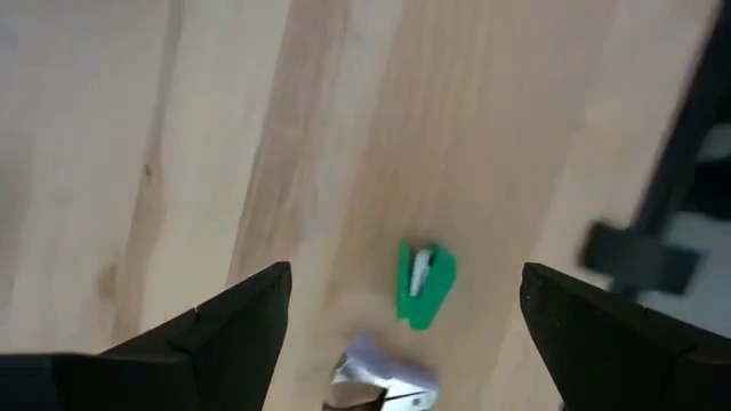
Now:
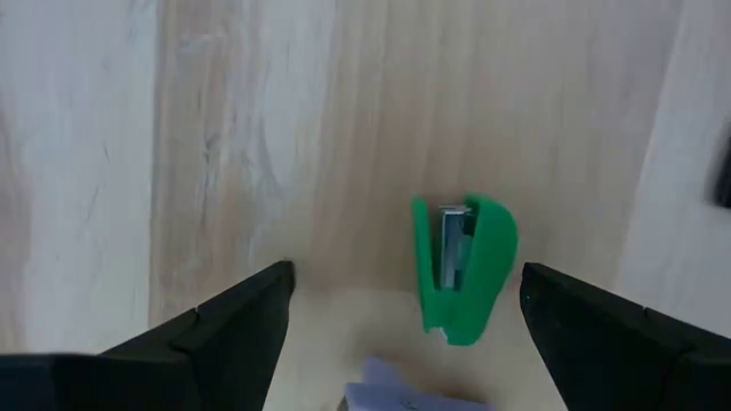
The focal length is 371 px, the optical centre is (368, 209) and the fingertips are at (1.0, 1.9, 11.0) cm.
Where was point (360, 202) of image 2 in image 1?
[369, 233]
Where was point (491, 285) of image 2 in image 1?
[439, 295]
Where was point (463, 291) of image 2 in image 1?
[423, 297]
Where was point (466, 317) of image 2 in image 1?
[423, 313]
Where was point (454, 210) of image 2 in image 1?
[424, 250]
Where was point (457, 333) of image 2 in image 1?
[416, 322]
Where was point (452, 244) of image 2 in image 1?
[421, 268]
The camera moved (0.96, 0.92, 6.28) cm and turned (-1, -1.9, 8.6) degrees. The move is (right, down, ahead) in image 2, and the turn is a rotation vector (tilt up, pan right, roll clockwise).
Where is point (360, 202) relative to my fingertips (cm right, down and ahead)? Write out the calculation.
Match in image 1: (369, 233)
Lens distortion: small
Without the rotation = (369, 233) rotated by (1, 1.9, -8.6) degrees = (384, 225)
Disparity in x = 384 − 360 = 24 px
Pixels from centre = 384 − 368 = 16 px
Depth = (focal length × move right − pixels from centre × move ahead) ÷ disparity = (371 × 0.96 − 16 × 6.28) ÷ 24 = (356.16 − 100.48) ÷ 24 = 255.68 ÷ 24 = 10.7 cm
Right of the camera = (x − centre x) × depth ÷ focal length = (360 − 368) × 10.7 ÷ 371 = -0.2 cm
Down from the camera = (y − centre y) × depth ÷ focal length = (202 − 209) × 10.7 ÷ 371 = -0.2 cm
From the fingertips = (right, down, depth) − fingertips = (-0.2, -0.2, 10.7) − (1.0, 1.9, 11.0) = (-1.2, -2.1, -0.3) cm
Would closing now pinch that exact spot? no
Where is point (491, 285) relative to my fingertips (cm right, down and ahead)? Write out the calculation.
Match in image 1: (439, 295)
Lens distortion: small
Without the rotation = (439, 295) rotated by (1, 1.9, -8.6) degrees = (463, 276)
Disparity in x = 463 − 491 = -28 px
Pixels from centre = 463 − 368 = 95 px
Depth = (focal length × move right − pixels from centre × move ahead) ÷ disparity = (371 × 0.96 − 95 × 6.28) ÷ (-28) = (356.16 − 596.6) ÷ (-28) = -240.44 ÷ (-28) = 8.6 cm
Right of the camera = (x − centre x) × depth ÷ focal length = (491 − 368) × 8.6 ÷ 371 = 2.9 cm
Down from the camera = (y − centre y) × depth ÷ focal length = (285 − 209) × 8.6 ÷ 371 = 1.8 cm
From the fingertips = (right, down, depth) − fingertips = (2.9, 1.8, 8.6) − (1.0, 1.9, 11.0) = (1.9, -0.1, -2.4) cm
Would closing now pinch that exact spot? yes
